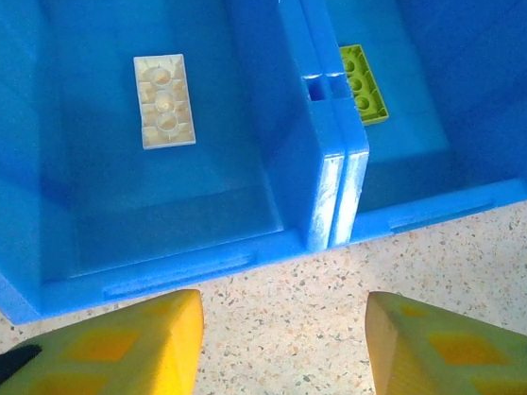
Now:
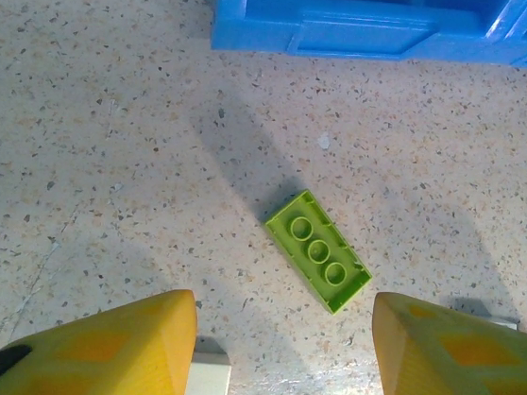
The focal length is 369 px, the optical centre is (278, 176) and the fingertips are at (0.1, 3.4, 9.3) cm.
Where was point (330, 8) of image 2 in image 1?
[135, 276]
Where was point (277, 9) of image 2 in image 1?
[74, 294]
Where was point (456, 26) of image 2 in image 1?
[276, 251]
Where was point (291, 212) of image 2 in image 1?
out of view
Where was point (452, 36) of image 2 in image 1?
[276, 258]
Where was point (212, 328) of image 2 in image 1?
out of view
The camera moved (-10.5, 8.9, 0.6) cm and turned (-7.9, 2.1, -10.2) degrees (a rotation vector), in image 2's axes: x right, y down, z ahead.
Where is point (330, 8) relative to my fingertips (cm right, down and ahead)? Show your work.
Match in image 1: (135, 276)
Lens distortion: small
Corrected for the turn = (135, 276) rotated by (7.9, -2.1, 10.2) degrees = (112, 197)
Disparity in x = 112 - 330 = -218 px
Pixels from centre = 112 - 278 = -166 px
Depth = (focal length * move right - pixels from centre * move ahead) / disparity = (369 * (-10.5) - (-166) * 0.6) / (-218) = (-3874.5 - (-99.6)) / (-218) = -3774.9 / (-218) = 17.3 cm
Right of the camera = (x - centre x) * depth / focal length = (330 - 278) * 17.3 / 369 = 2.4 cm
Down from the camera = (y - centre y) * depth / focal length = (8 - 176) * 17.3 / 369 = -7.9 cm
Offset = (right, down, depth) - fingertips = (2.4, -7.9, 17.3) - (0.1, 3.4, 9.3) = (2.3, -11.3, 8.0) cm
Between the fingers? no
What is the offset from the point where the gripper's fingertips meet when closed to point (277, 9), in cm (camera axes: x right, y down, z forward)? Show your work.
Match in image 1: (74, 294)
Lens distortion: small
Corrected for the turn = (74, 294) rotated by (7.9, -2.1, 10.2) degrees = (49, 204)
Disparity in x = 49 - 277 = -228 px
Pixels from centre = 49 - 278 = -229 px
Depth = (focal length * move right - pixels from centre * move ahead) / disparity = (369 * (-10.5) - (-229) * 0.6) / (-228) = (-3874.5 - (-137.4)) / (-228) = -3737.1 / (-228) = 16.4 cm
Right of the camera = (x - centre x) * depth / focal length = (277 - 278) * 16.4 / 369 = 0.0 cm
Down from the camera = (y - centre y) * depth / focal length = (9 - 176) * 16.4 / 369 = -7.4 cm
Offset = (right, down, depth) - fingertips = (0.0, -7.4, 16.4) - (0.1, 3.4, 9.3) = (-0.1, -10.8, 7.1) cm
Between the fingers? no
